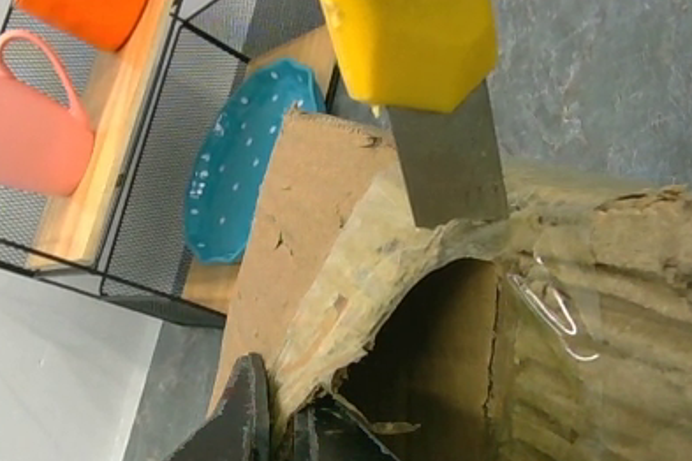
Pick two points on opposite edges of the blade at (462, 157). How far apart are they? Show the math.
Physical span ≈ 1.3 cm
Opposite edges: (403, 172), (498, 149)
Span in the image = √((498 - 403)² + (172 - 149)²) = 98 px
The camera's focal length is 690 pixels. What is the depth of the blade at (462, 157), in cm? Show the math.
Distance from the camera = focal length · physical span / span in the image = 690 · 1.3 / 98 = 9.2 cm
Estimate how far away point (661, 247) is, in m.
0.08
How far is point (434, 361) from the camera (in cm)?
11.9
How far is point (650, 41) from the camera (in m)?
0.37
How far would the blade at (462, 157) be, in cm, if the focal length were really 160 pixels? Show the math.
Distance from the camera = focal length · physical span / span in the image = 160 · 1.3 / 98 = 2.1 cm
